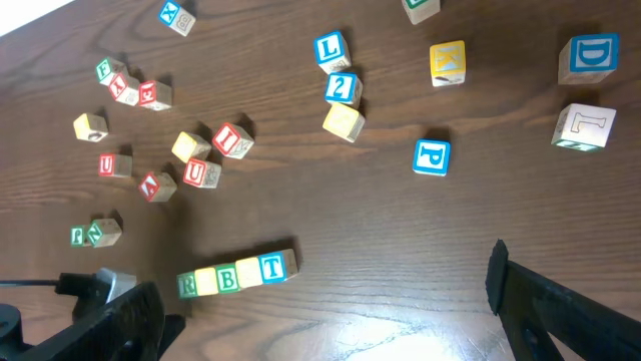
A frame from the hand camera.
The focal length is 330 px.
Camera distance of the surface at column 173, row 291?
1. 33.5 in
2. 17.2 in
2.
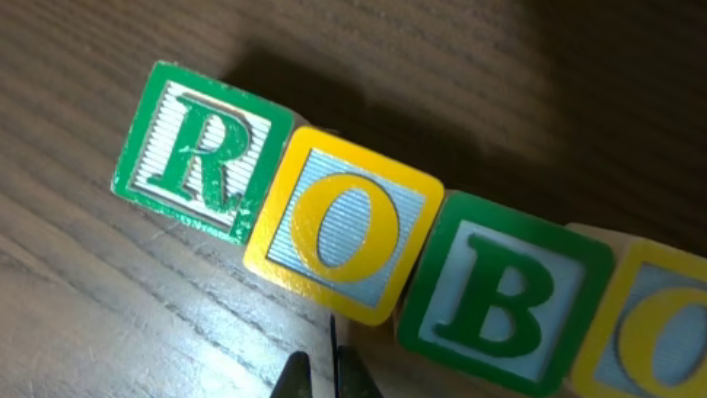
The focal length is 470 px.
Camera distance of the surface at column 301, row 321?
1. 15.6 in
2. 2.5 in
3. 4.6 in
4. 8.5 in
3.
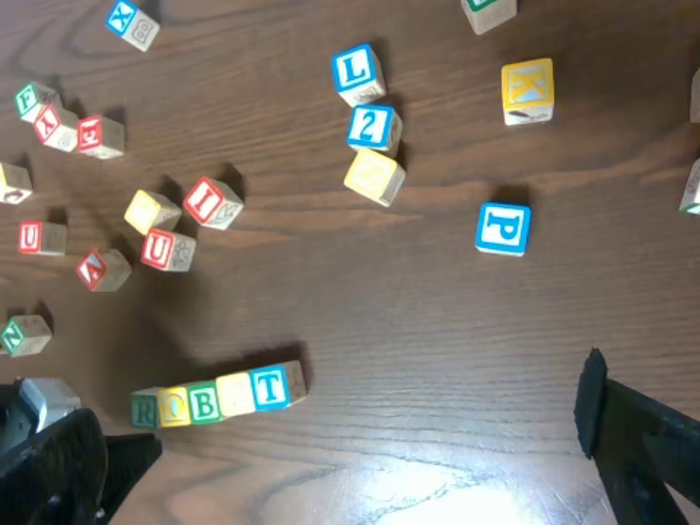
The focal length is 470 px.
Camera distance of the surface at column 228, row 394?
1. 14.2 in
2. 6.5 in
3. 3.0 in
1.
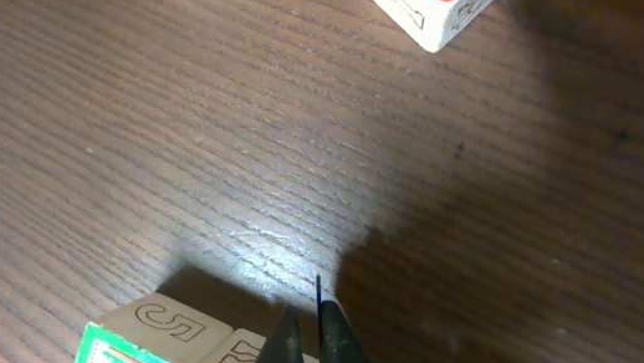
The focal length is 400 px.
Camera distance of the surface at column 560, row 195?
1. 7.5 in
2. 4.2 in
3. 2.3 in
2.
